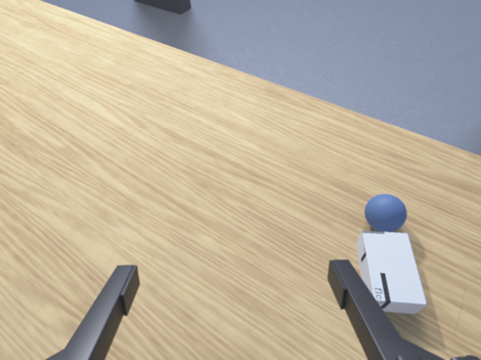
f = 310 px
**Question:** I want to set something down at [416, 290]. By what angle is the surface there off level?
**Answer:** About 0°

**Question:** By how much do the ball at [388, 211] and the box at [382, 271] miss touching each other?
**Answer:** About 7 millimetres

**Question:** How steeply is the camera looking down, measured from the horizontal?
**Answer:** About 51°

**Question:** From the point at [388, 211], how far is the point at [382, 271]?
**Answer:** About 64 millimetres

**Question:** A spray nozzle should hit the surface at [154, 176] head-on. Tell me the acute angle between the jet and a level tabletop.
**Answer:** About 90°

